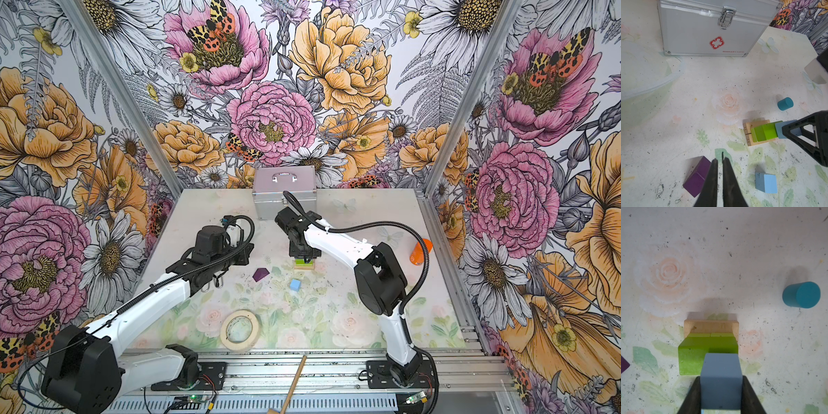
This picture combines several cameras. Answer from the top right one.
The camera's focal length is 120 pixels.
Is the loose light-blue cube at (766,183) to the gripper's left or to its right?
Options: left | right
right
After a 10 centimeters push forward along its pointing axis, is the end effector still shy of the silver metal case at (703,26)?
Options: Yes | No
Yes
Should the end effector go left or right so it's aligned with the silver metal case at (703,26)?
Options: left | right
left
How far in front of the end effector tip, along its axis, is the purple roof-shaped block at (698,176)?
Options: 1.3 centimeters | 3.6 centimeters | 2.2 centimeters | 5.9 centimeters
5.9 centimeters
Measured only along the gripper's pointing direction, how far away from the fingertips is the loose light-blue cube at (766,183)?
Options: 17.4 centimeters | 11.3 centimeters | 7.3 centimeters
7.3 centimeters
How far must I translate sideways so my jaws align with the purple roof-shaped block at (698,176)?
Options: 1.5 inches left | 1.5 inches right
1.5 inches left
